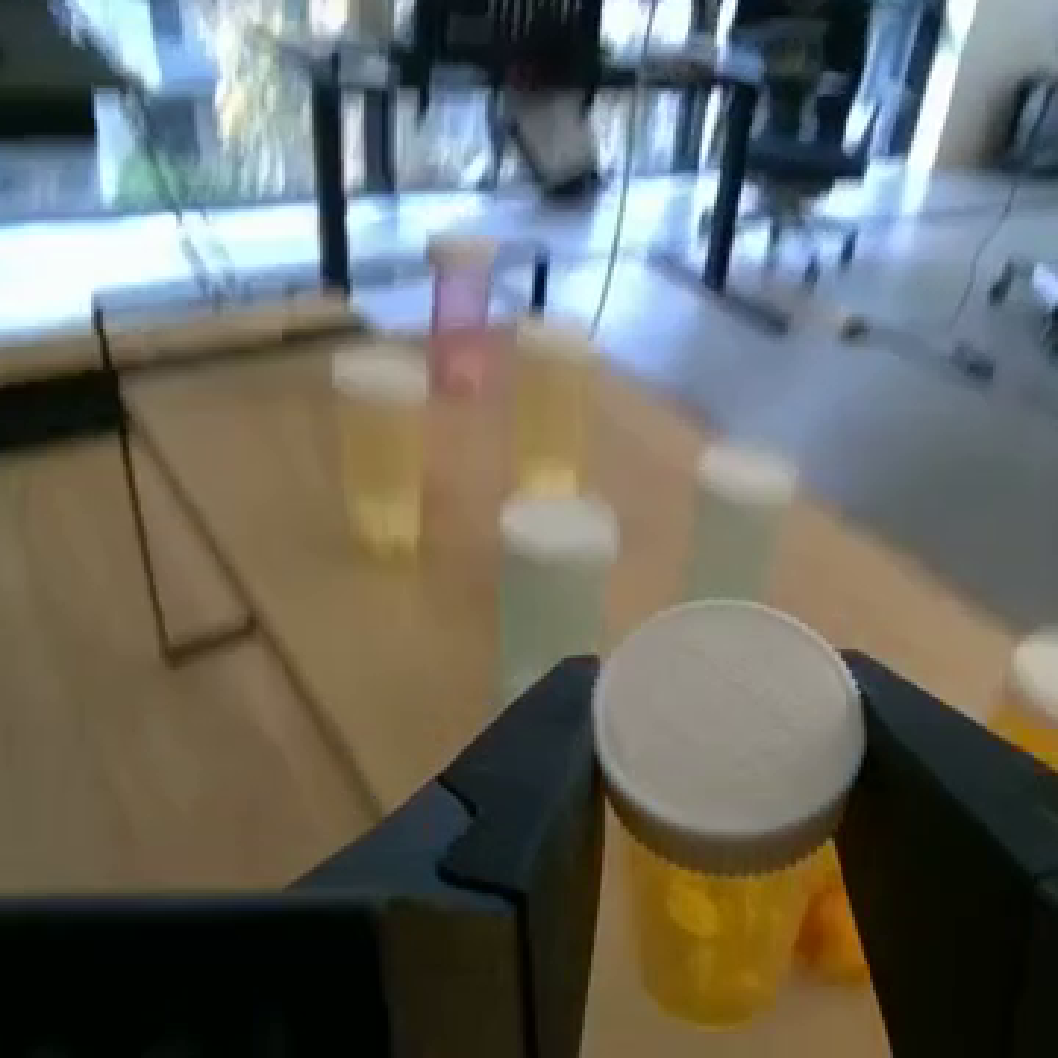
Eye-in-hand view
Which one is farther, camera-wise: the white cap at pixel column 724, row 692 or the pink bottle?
the pink bottle

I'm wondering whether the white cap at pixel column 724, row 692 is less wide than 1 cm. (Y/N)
N

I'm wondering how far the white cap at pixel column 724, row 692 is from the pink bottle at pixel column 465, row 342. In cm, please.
33.5 cm

